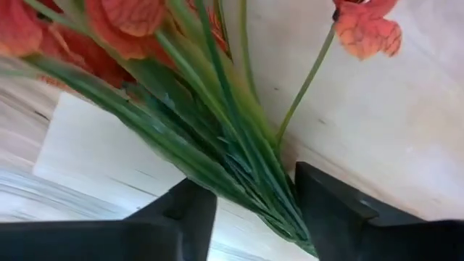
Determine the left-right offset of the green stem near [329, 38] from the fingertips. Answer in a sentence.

To be in line with the green stem near [329, 38], the fingertips should slide 2.7 centimetres right.

